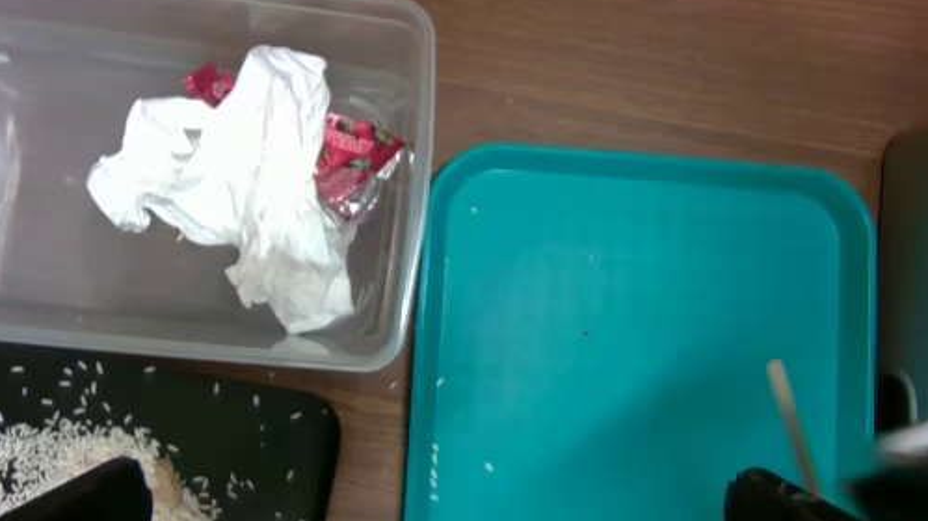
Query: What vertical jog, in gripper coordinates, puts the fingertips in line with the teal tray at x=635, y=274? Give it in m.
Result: 0.10 m down
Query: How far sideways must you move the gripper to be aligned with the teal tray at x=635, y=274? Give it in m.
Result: 0.13 m right
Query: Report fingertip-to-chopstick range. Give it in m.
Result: 0.39 m
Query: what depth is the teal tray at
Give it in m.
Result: 0.40 m
